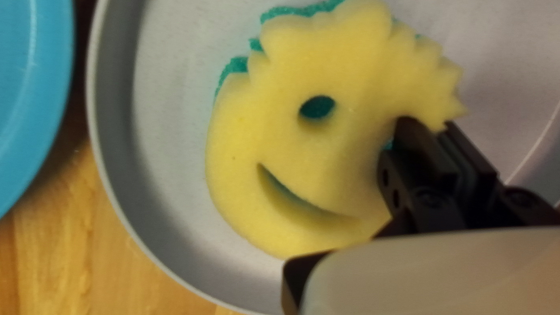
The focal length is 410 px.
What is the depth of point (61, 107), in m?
0.142
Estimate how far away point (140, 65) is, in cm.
16.4
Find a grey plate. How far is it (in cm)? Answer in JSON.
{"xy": [524, 7], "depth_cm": 18.9}
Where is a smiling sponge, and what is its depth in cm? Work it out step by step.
Pixel: (341, 71)
Endpoints: (242, 235), (394, 19)
Apparent span = sqrt((394 - 242)^2 + (235 - 19)^2) = 264 px
Real span ≈ 9.6 cm
Depth = focal length * real span / apparent span = 410 * 9.6 / 264 = 14.9 cm
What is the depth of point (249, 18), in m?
0.164
